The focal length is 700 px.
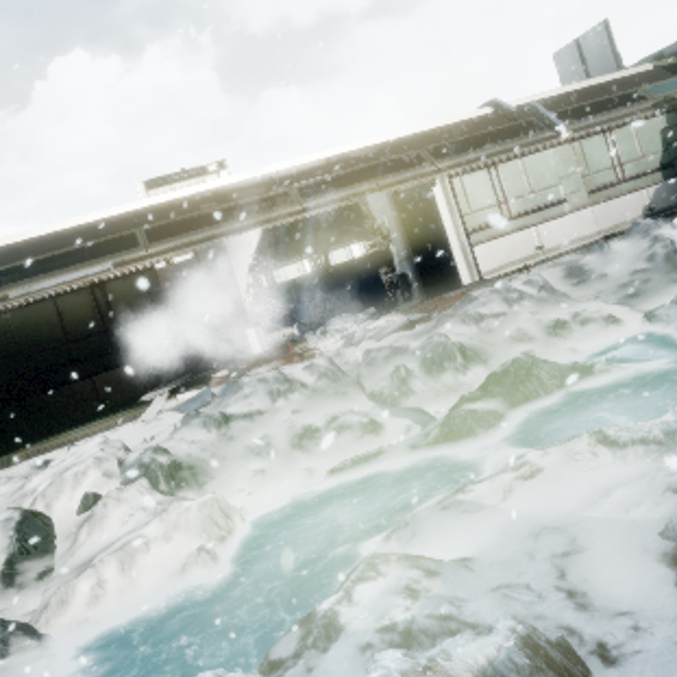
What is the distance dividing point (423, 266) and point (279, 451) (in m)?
7.71

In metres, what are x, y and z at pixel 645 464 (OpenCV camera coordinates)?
(2.92, 1.17, 6.55)

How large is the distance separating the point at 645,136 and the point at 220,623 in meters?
16.5

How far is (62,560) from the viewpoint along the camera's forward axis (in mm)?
8797

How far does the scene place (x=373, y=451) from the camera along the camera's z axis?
31.7ft

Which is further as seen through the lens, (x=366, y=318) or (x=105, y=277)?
(x=366, y=318)

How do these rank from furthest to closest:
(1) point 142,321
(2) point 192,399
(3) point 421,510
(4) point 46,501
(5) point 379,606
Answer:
(1) point 142,321, (2) point 192,399, (4) point 46,501, (3) point 421,510, (5) point 379,606

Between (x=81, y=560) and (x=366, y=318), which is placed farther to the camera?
(x=366, y=318)

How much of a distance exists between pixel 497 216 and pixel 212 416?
30.7 feet

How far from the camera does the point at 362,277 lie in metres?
24.7

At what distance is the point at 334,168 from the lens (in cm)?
1820

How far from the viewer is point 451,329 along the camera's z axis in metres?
12.5

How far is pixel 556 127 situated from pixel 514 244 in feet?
11.7

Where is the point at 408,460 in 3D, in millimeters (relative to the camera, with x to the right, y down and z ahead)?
(932, 1550, 9199)

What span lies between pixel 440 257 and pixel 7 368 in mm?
9618

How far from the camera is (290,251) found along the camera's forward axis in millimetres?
24072

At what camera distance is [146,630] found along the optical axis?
291 inches

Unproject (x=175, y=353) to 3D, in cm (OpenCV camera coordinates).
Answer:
(-339, 26, 1496)

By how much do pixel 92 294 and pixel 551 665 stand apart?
1255 centimetres

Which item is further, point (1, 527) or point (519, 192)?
point (519, 192)

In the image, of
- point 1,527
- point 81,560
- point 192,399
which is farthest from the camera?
point 192,399

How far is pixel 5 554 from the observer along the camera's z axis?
8.71 m

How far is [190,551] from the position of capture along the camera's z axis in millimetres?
8097
